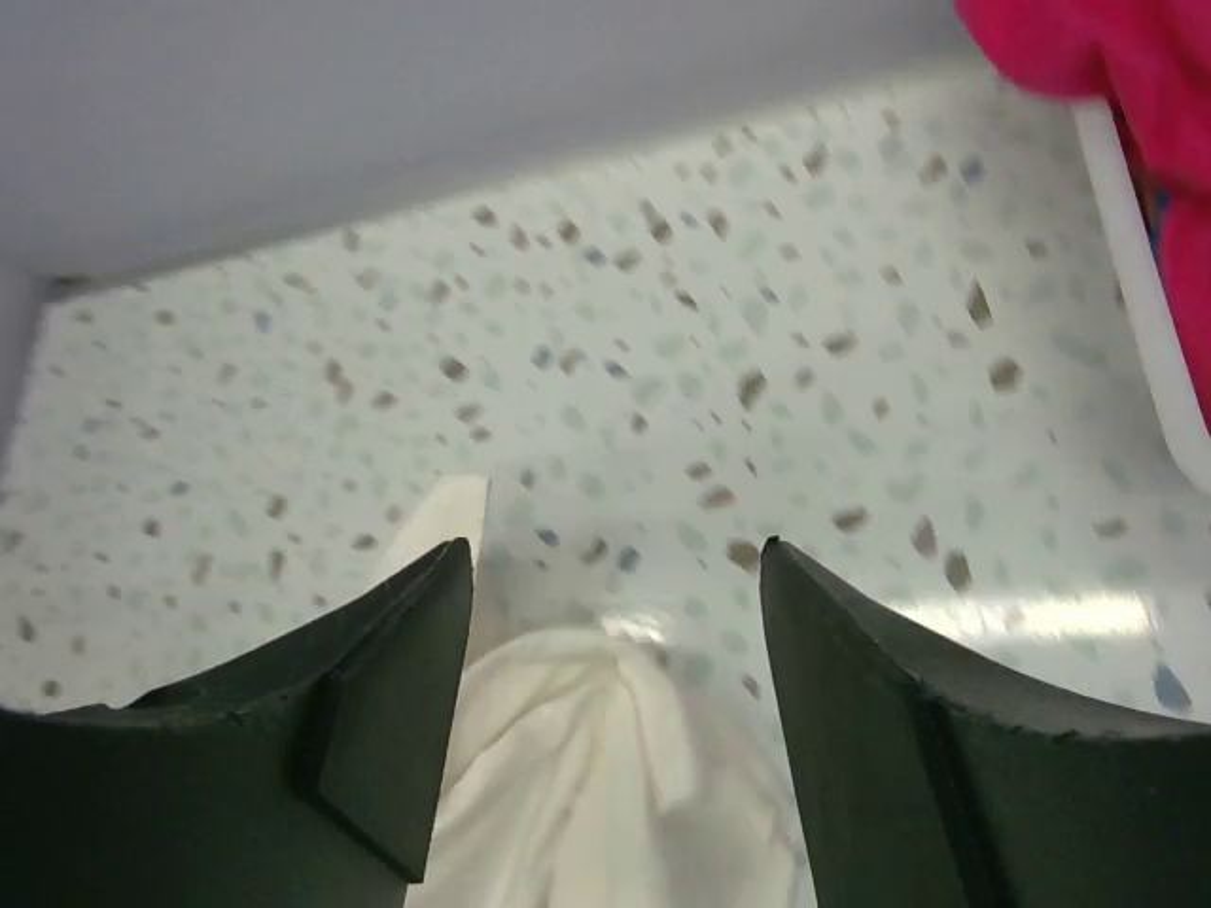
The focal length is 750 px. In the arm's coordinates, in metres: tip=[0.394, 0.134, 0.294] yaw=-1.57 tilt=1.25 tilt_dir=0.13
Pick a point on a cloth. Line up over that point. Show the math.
Cloth: pixel (602, 789)
Where the gripper would land: (807, 668)
Gap right in the picture ≈ -0.119 m
Gap up in the picture ≈ -0.062 m
Picture right, in the arm's axes = (cos(yaw), sin(yaw)) = (cos(-1.57), sin(-1.57)) = (0.001, -1.000)
Picture up, in the arm's axes = (-sin(yaw), cos(yaw)) = (1.000, 0.001)
Move = gap right * picture right + gap up * picture up = -0.119 * (0.001, -1.000) + (-0.062) * (1.000, 0.001) = (-0.062, 0.119) m
New position = tip + move = (0.394, 0.134) + (-0.062, 0.119) = (0.332, 0.253) m
Length of the move = sqrt((-0.062)^2 + 0.119^2) = 0.134 m
Lined up before moving (within 0.02 m)? 0.134 >= 0.02, so no
